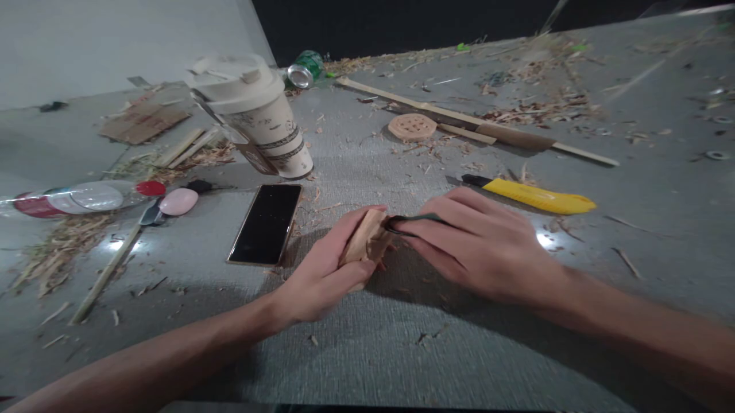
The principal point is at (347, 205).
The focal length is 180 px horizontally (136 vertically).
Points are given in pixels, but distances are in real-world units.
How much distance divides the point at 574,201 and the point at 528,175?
0.223 ft

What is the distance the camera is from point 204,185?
329 mm

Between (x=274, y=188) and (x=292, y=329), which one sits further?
(x=274, y=188)

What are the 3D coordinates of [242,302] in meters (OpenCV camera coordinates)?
(-0.130, 0.159, 0.224)

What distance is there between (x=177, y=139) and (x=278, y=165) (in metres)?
0.353

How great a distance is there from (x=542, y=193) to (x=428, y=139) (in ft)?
0.655

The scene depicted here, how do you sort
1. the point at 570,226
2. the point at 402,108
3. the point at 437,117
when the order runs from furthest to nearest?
1. the point at 402,108
2. the point at 437,117
3. the point at 570,226

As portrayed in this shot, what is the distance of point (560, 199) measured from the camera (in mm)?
234

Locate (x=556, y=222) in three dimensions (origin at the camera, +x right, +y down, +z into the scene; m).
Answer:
(0.274, 0.028, 0.236)

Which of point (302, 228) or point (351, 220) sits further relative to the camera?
point (302, 228)

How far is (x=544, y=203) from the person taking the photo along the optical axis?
0.775 ft

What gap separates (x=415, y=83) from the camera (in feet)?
1.415

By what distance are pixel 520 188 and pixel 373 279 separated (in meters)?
0.254

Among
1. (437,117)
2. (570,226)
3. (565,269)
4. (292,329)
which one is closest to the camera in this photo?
(565,269)

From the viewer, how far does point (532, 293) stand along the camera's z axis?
0.413 feet

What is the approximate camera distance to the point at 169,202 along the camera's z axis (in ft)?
0.971

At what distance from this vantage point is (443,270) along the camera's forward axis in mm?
152

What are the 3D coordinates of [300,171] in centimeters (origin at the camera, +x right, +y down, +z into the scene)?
(-7.4, -7.5, 29.1)

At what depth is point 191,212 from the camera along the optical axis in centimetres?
30.8

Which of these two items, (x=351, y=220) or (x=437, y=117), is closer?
(x=351, y=220)

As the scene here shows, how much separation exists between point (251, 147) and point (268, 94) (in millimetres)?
80

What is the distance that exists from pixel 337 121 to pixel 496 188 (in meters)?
0.338

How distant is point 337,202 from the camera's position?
28.3cm
